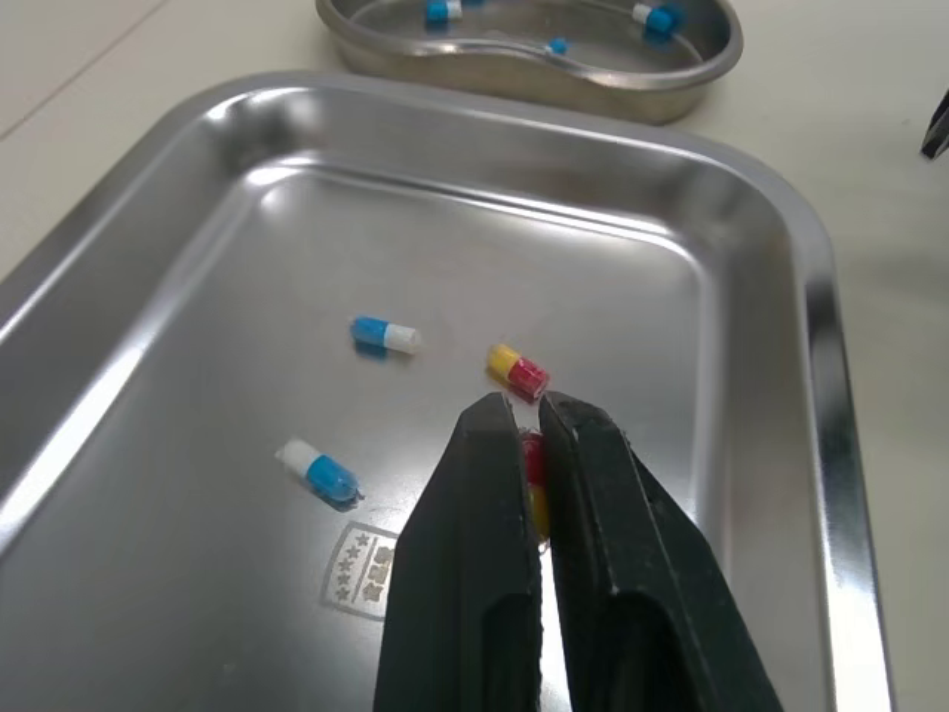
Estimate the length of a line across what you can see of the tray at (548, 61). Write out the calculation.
True size ≈ 15.8 cm
Opposite edges: (346, 61), (736, 61)
Apparent size = 736 - 346 = 390 px
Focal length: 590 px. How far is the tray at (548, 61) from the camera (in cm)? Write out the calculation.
Depth = focal length * true size / apparent size = 590 * 15.8 / 390 = 23.9 cm
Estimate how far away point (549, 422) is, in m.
0.090
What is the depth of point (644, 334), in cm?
18.1
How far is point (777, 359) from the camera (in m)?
0.155
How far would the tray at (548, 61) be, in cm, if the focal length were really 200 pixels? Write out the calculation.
Depth = focal length * true size / apparent size = 200 * 15.8 / 390 = 8.1 cm
